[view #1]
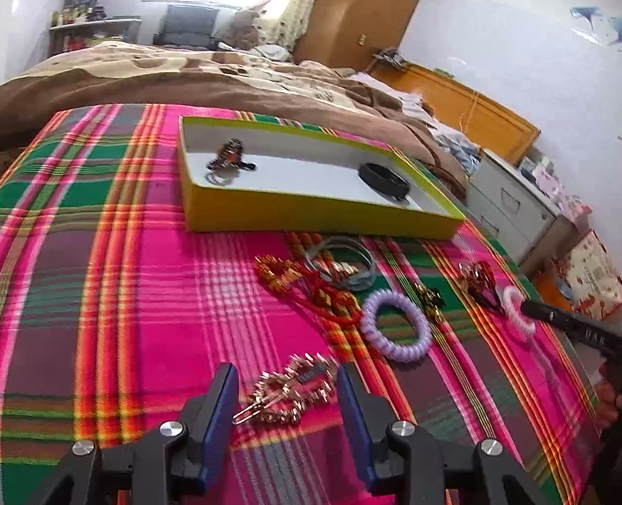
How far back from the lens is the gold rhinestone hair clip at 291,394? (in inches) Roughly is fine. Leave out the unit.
5
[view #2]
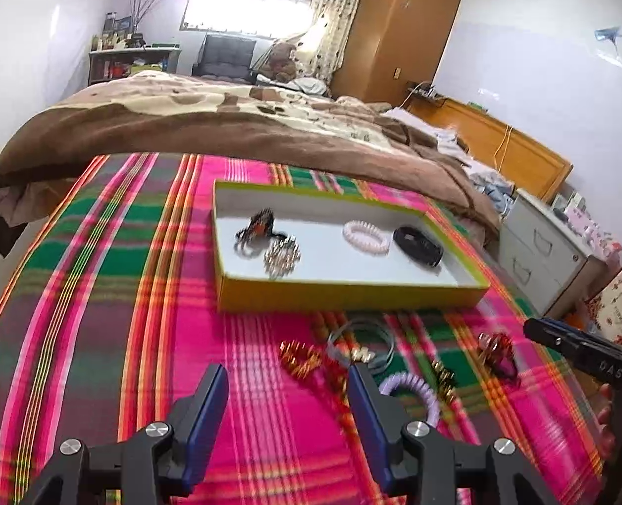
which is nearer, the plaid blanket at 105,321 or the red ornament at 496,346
plaid blanket
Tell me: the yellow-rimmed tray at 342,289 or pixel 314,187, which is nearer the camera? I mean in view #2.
yellow-rimmed tray at 342,289
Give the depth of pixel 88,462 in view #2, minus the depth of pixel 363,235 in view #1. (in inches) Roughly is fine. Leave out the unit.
-8
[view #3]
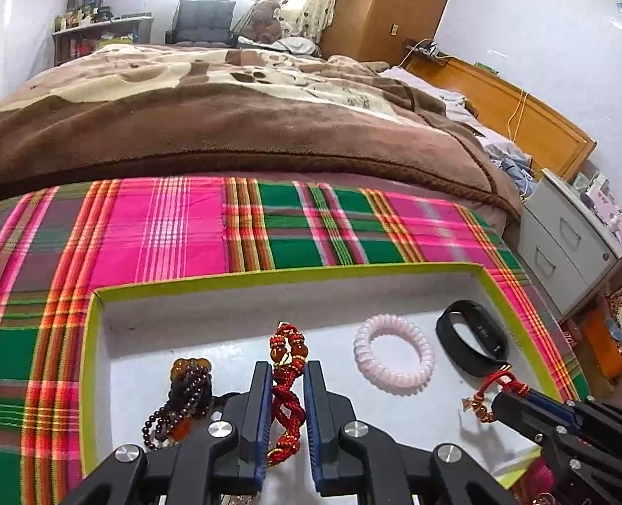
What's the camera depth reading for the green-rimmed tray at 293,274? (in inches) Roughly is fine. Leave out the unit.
7
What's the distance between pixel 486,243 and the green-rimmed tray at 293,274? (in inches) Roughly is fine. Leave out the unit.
11
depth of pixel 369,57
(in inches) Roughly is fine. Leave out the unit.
71
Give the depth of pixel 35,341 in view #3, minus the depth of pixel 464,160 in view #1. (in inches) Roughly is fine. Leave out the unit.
-42
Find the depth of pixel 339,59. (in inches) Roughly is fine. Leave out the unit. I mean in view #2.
98
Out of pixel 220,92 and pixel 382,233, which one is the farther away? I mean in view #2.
pixel 220,92
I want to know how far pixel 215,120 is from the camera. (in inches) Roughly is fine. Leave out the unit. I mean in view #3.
21
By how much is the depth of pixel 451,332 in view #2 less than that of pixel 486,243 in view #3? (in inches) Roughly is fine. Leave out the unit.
3
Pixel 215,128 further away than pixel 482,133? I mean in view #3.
No.
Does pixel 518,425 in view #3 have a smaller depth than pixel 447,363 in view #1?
Yes.
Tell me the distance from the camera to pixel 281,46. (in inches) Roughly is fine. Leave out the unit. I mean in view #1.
95
